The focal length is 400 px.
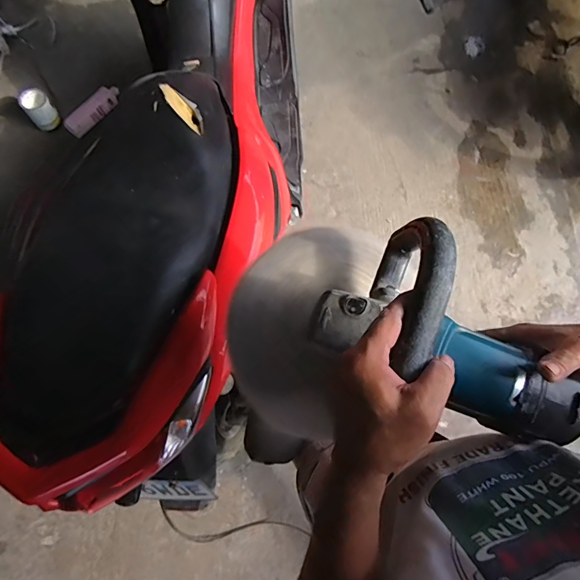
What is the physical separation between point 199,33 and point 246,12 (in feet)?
0.635

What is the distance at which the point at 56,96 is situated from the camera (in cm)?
171.1

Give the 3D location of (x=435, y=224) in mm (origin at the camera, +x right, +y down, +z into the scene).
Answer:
(130, -59, 357)

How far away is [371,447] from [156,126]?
730 millimetres

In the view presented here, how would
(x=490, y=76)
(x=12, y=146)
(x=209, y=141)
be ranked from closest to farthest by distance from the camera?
(x=209, y=141) → (x=12, y=146) → (x=490, y=76)

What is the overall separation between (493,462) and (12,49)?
85.15 inches

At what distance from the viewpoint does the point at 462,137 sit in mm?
1620

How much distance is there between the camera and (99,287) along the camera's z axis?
0.582m

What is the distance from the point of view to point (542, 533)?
26.7 cm

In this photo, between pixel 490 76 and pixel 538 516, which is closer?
pixel 538 516

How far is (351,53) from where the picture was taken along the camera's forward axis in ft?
5.620

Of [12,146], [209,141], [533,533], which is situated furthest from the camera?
[12,146]

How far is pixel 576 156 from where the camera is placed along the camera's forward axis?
1.589m

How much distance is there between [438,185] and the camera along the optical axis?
1.579m

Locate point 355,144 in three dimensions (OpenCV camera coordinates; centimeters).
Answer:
(26.1, -58.1, 160.0)

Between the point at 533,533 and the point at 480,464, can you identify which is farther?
the point at 480,464

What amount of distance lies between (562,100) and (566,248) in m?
0.679

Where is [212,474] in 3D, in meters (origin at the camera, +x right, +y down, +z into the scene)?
(-0.169, 0.404, 0.877)

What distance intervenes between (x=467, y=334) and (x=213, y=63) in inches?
39.36

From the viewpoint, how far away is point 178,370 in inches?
23.10

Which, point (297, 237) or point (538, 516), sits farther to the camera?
point (297, 237)

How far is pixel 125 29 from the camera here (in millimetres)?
1702

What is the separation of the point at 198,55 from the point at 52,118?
31.01 inches
